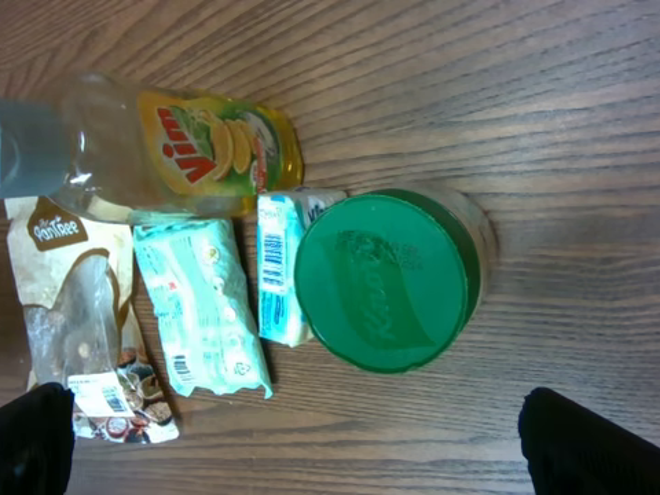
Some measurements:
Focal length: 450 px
Guess how far the round green-lidded jar seen at (388, 281) is from the lens.
Answer: About 0.158 meters.
Depth comparison between the point at (26, 432) and the point at (575, 164): which is farther?
Answer: The point at (575, 164).
What depth does the camera see the point at (481, 278) at?
Answer: About 0.167 meters.
Find the depth of the point at (491, 172).
Answer: About 0.216 meters.
closer one? the point at (230, 36) / the point at (50, 160)
Answer: The point at (50, 160).
How far is the point at (502, 475) from me, looking through this camera?
Answer: About 0.235 meters.
